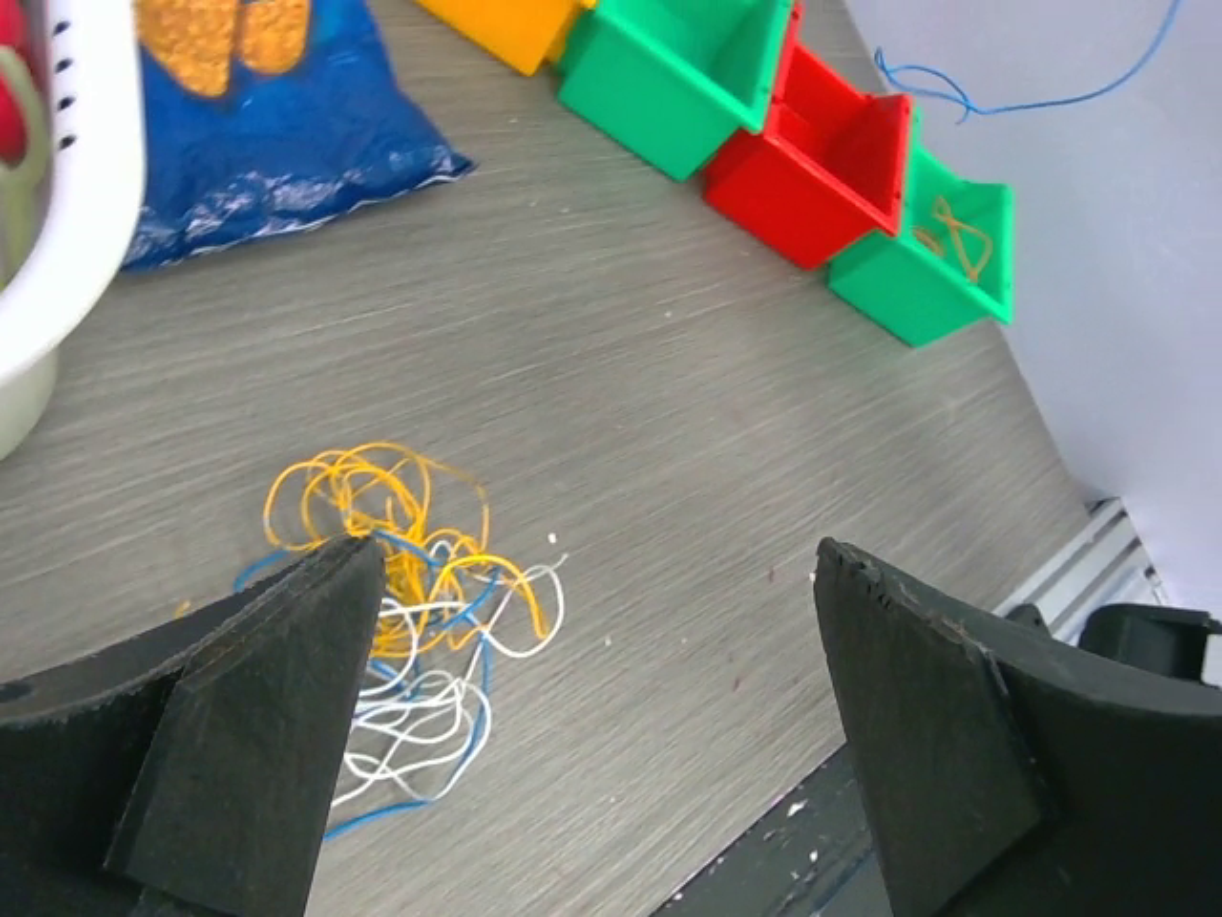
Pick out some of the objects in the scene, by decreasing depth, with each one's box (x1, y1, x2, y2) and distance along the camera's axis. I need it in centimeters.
- yellow string: [913, 195, 993, 285], 64.3 cm
- red plastic bin: [705, 29, 913, 269], 60.5 cm
- green plastic bin: [829, 111, 1014, 348], 53.9 cm
- green plastic bin: [559, 0, 794, 181], 44.3 cm
- yellow string: [263, 441, 552, 659], 35.4 cm
- blue snack bag: [124, 0, 474, 271], 35.1 cm
- white string: [332, 554, 567, 808], 33.6 cm
- white basket: [0, 0, 145, 457], 19.8 cm

